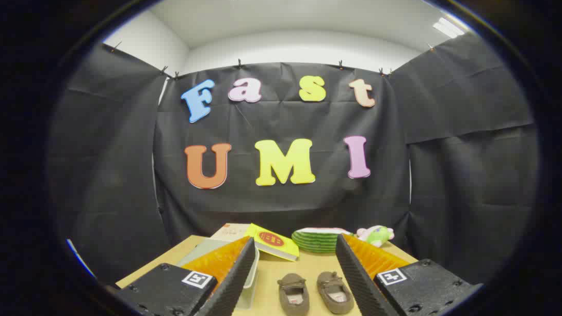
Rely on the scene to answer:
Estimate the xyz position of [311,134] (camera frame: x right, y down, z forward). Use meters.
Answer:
(0.188, -0.167, 1.002)

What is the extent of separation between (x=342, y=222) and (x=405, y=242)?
603 millimetres

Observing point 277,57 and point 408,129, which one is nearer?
point 408,129

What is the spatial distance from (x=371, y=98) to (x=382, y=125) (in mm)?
247

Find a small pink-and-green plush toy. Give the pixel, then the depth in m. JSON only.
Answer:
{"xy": [376, 234], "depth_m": 0.556}

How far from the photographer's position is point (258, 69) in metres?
1.07

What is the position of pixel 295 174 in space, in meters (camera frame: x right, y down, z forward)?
(0.084, 0.113, 0.971)

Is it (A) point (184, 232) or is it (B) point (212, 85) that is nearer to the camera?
(A) point (184, 232)

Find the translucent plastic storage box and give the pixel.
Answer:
(250, 285)

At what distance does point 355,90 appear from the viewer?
1.02 metres

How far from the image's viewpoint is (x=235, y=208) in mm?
948

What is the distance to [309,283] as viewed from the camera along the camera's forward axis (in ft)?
1.38

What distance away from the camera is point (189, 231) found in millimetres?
922

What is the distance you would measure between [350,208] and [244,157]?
744 millimetres

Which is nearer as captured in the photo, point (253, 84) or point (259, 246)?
point (259, 246)

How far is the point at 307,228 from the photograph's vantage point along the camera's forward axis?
725mm

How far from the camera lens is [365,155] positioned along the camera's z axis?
0.96 meters

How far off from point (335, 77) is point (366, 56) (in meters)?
0.59

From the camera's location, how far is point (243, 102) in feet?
3.41
